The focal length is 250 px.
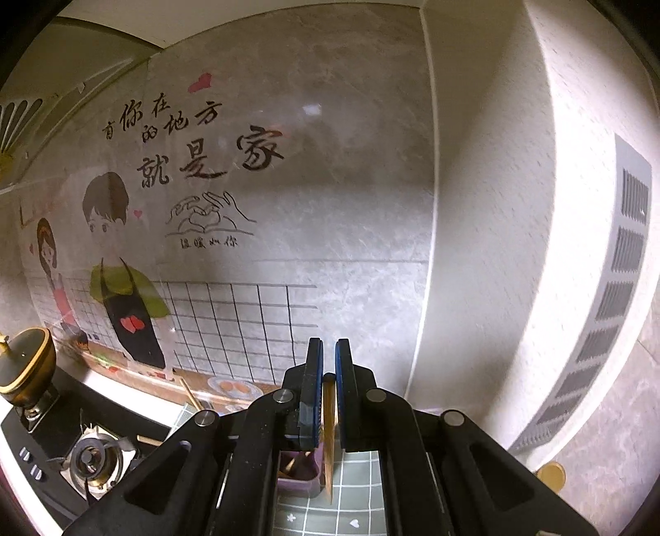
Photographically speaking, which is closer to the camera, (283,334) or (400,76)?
(400,76)

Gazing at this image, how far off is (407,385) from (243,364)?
0.278 meters

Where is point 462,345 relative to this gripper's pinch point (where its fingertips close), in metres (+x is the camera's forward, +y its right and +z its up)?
(0.071, 0.118, -0.022)

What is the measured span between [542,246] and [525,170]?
0.045m

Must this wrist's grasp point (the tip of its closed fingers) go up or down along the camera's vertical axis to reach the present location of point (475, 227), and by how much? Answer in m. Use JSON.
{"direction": "up", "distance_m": 0.079}

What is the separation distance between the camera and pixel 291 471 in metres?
0.303

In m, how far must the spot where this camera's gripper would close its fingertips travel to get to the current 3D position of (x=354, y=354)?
0.251

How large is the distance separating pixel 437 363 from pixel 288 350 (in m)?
0.216

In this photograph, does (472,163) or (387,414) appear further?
(472,163)

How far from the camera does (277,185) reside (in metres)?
0.278

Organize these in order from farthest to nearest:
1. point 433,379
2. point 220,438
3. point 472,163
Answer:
point 433,379 > point 472,163 > point 220,438

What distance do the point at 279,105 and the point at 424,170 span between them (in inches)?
7.21

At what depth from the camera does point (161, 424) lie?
1.315 ft

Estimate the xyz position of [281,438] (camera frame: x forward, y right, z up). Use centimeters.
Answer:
(6.7, -1.5, -4.9)

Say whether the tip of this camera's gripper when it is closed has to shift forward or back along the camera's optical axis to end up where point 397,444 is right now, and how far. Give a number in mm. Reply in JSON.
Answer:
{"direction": "back", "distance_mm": 73}

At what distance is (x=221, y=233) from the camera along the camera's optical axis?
0.307m

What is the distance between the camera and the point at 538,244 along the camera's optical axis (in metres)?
0.098

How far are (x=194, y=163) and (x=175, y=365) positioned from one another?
38.4cm

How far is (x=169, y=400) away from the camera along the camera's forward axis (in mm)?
466

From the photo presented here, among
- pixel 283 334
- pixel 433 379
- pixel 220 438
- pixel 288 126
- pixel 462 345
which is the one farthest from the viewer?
pixel 283 334

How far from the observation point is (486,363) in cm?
15.2

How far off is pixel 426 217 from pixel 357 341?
0.194m

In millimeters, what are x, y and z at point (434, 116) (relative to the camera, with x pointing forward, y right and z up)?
(227, 120, 186)

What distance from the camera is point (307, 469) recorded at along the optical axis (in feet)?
0.945

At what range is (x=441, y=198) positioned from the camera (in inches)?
9.96

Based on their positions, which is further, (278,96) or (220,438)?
(278,96)

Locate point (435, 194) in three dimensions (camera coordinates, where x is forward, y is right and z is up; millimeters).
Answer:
(265, 123, 99)
